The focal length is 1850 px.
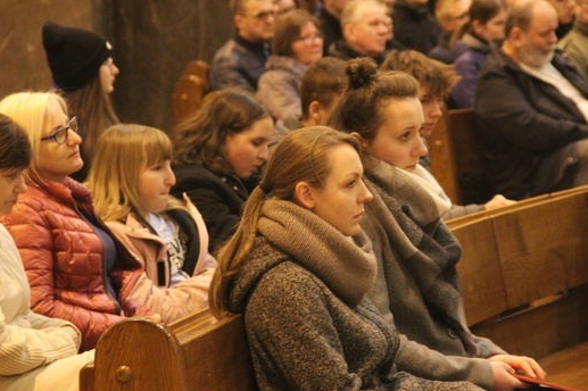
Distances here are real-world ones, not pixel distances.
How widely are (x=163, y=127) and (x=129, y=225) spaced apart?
8.12 meters

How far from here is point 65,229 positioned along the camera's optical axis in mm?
5524

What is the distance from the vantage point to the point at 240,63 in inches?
471

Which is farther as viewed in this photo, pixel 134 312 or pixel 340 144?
pixel 134 312

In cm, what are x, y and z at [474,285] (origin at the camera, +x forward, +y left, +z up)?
(623, -61, -30)

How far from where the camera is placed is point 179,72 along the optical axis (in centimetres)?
1432

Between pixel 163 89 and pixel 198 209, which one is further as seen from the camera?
pixel 163 89

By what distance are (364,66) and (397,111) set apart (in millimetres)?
186

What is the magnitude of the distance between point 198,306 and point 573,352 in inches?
63.4

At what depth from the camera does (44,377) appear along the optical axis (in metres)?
4.79

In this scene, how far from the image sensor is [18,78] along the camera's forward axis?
13.5 m

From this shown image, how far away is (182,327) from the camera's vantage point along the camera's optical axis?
442cm

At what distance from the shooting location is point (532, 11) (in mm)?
10181

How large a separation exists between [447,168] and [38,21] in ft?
16.3

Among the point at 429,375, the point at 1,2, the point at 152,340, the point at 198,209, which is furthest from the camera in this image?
the point at 1,2

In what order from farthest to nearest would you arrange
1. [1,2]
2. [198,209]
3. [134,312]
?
[1,2] > [198,209] > [134,312]

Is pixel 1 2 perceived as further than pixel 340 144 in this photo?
Yes

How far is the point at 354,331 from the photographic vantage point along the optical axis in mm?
4392

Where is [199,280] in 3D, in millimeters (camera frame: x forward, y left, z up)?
(6151, 313, -281)

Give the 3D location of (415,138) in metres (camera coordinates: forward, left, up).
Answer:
(5.50, -0.36, 0.17)

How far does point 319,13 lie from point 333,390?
1015 cm

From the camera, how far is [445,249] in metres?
5.42

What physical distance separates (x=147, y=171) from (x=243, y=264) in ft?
6.09
